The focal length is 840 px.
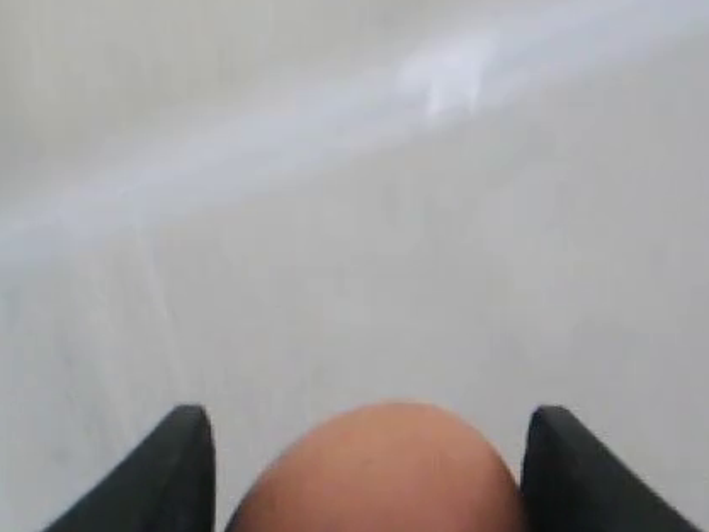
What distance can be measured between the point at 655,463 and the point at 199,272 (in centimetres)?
17.0

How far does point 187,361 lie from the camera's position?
30.3cm

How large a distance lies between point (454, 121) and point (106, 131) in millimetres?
126

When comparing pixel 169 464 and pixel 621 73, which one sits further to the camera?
pixel 621 73

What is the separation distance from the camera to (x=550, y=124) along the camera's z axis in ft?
0.933

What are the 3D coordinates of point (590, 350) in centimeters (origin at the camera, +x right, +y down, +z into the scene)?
(8.0, 2.9, 28.4)

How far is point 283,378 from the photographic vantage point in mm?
298

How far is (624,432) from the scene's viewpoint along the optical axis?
28.2 cm

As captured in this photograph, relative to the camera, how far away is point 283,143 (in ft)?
0.974

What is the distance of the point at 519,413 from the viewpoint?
287 millimetres

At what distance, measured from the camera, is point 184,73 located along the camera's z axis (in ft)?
0.990

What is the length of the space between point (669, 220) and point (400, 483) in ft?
0.661

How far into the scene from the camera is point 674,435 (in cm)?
28.0

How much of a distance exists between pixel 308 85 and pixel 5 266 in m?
0.128

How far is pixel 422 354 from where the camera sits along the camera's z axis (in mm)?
291

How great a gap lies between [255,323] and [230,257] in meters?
0.025

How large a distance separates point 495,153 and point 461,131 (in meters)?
0.014

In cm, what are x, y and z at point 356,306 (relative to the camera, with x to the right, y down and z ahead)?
(0.1, 1.4, 29.5)

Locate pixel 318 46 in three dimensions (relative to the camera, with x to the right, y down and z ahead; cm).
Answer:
(-1.3, -7.8, 29.5)

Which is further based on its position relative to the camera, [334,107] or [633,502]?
[334,107]
